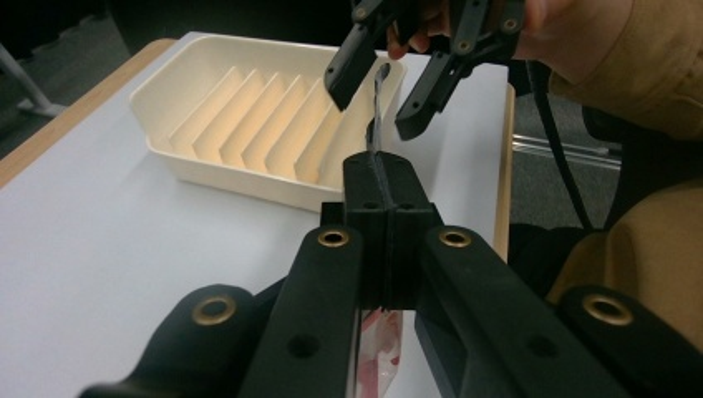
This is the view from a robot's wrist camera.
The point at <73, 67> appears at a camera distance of 186 cm.
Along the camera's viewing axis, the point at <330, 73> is 18 cm out.
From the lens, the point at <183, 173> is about 36 cm away.
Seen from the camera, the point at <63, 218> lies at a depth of 36 cm.
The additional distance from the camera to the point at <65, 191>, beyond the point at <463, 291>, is 32 cm.
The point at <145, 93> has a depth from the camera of 34 cm.
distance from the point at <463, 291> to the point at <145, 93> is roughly 37 cm
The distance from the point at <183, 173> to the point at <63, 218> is 13 cm.
